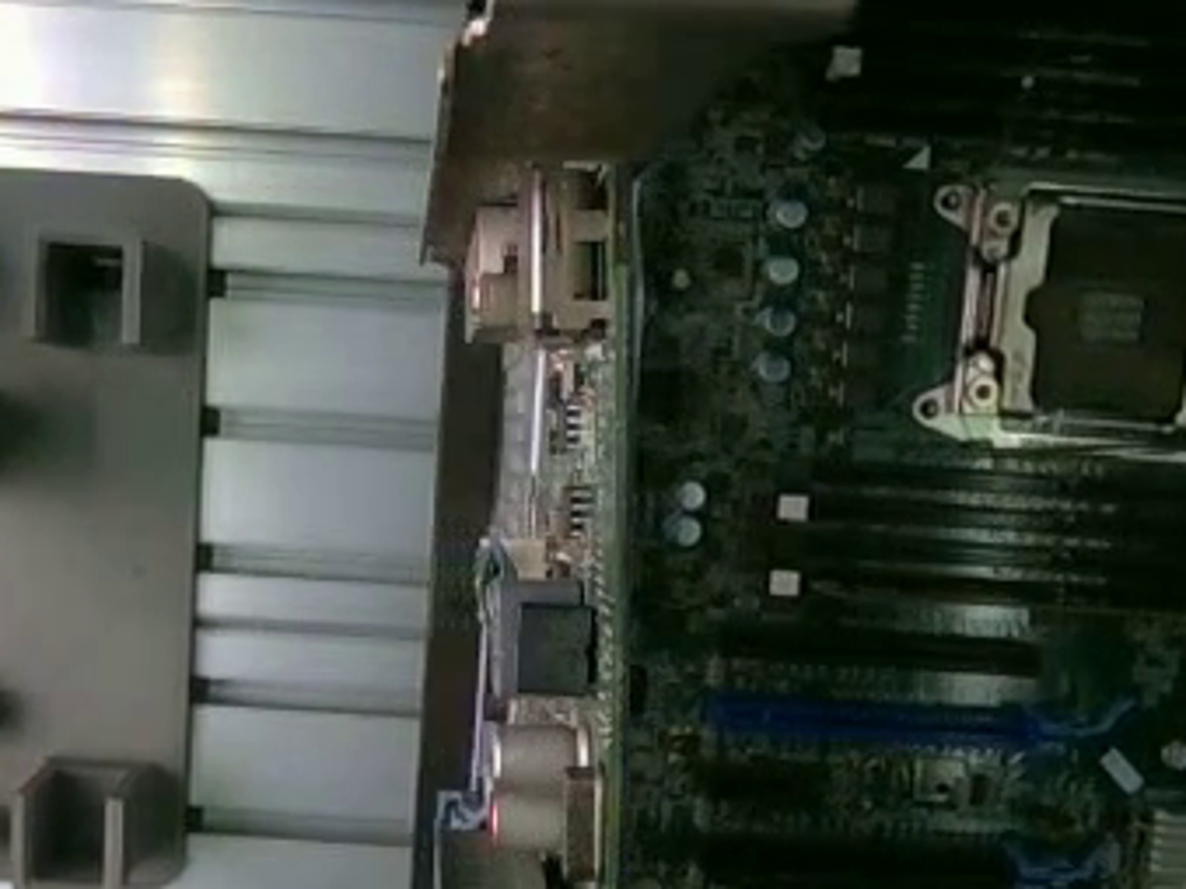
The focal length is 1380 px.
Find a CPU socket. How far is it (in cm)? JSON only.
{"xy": [1114, 292], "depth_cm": 37.2}
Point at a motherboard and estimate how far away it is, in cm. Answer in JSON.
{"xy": [1075, 456], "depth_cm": 37.8}
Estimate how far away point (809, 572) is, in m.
0.38
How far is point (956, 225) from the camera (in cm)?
37.1
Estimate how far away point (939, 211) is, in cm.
37.1
